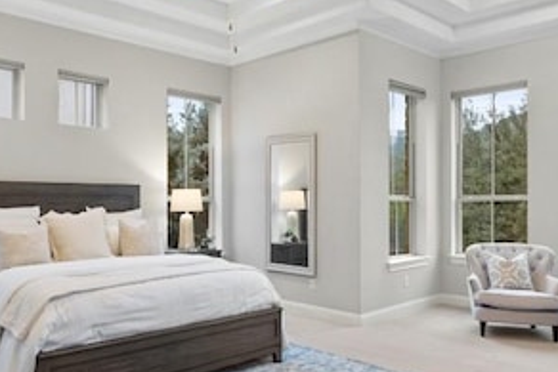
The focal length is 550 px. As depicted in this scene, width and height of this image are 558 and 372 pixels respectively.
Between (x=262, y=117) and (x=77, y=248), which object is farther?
(x=262, y=117)

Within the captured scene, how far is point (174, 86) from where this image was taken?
636 centimetres

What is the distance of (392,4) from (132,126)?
2923 mm

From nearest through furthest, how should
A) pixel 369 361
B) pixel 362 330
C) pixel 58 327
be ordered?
pixel 58 327
pixel 369 361
pixel 362 330

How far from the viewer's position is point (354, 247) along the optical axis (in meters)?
5.64

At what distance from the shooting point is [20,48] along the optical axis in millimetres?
5059

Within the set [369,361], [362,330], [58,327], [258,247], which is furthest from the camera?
[258,247]

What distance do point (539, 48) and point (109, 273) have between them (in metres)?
5.13

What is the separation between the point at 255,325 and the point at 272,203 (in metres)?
2.48

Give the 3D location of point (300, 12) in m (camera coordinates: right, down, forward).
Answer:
(0.19, -1.77, 5.78)

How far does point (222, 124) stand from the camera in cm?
689

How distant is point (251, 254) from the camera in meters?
6.58

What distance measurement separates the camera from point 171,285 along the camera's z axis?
11.8 feet

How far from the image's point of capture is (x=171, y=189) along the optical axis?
21.1 feet

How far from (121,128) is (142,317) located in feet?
9.79

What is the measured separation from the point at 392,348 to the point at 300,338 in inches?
31.9

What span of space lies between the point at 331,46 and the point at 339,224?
185 centimetres

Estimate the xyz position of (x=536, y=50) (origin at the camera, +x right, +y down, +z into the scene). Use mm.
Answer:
(2699, -1431, 6257)

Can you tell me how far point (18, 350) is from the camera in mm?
2943

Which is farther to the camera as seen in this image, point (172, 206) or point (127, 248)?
point (172, 206)

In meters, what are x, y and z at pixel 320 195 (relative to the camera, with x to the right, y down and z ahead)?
(0.41, 0.11, 5.96)

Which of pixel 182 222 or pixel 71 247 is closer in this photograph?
pixel 71 247

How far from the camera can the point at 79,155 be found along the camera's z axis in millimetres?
5473
